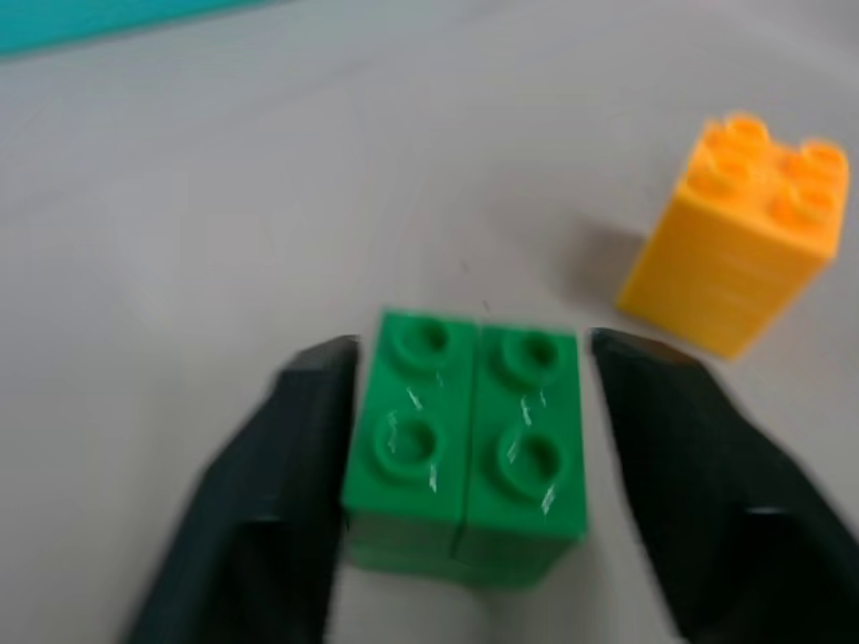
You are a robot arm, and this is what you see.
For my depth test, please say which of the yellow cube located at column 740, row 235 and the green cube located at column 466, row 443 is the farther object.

The yellow cube

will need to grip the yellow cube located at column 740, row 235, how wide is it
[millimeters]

30 mm

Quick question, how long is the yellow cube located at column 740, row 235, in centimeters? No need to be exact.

5 cm

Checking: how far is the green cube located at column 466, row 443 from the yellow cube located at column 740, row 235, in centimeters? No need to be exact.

7 cm

